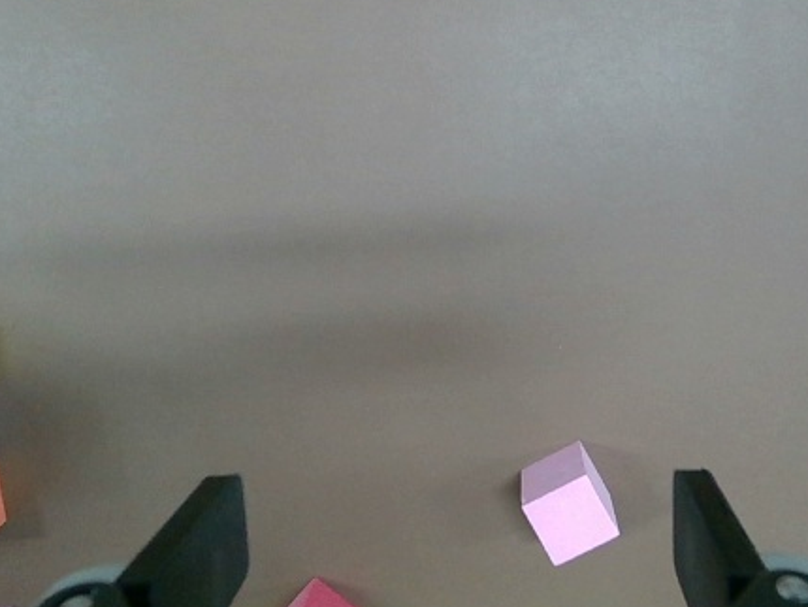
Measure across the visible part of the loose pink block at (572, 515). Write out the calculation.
Physical size ≈ 7.9 cm
Endpoints: (544, 459), (589, 548)
Size in the image = √((589 - 544)² + (548 - 459)²) = 100 px
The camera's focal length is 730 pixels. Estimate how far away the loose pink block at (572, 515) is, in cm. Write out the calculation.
Distance = focal length × physical size / size in the image = 730 × 7.9 / 100 = 57.7 cm
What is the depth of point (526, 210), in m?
0.617
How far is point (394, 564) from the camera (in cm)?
65.6
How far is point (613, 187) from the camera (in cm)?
61.4
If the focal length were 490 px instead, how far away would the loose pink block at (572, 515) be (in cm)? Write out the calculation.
Distance = focal length × physical size / size in the image = 490 × 7.9 / 100 = 38.7 cm
